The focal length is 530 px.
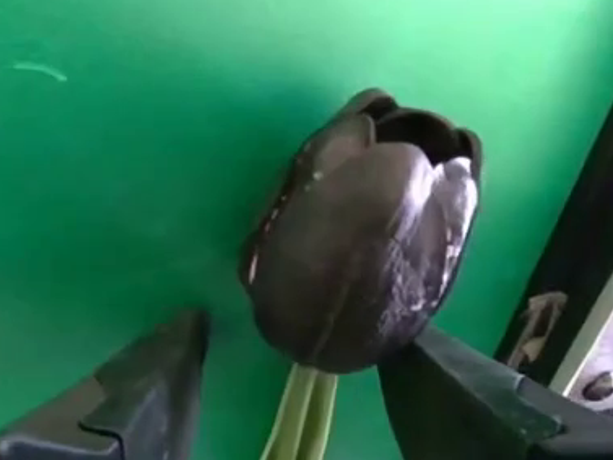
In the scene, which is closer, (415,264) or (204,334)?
(415,264)

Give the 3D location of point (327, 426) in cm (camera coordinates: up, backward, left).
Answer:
(-4.3, -11.5, -0.4)

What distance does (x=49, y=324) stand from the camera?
0.088m

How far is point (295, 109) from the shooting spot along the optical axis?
90mm

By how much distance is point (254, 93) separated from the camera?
8.5cm

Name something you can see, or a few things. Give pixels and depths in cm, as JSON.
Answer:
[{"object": "near-black tulip", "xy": [365, 247], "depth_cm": 6.9}]

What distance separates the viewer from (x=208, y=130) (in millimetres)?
85

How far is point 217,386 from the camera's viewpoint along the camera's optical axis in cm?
11.2

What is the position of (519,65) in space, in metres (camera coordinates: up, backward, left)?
(0.031, -0.105, -0.040)

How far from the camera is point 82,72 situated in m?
0.072

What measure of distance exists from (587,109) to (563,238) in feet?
0.101

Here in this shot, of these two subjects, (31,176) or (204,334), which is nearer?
(31,176)

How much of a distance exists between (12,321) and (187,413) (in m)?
0.035

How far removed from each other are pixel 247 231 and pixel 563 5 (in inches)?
2.80

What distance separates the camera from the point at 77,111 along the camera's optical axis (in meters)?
0.074

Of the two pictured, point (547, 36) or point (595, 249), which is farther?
point (595, 249)

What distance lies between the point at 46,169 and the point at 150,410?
39 millimetres

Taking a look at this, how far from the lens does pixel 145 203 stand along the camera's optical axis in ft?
0.282
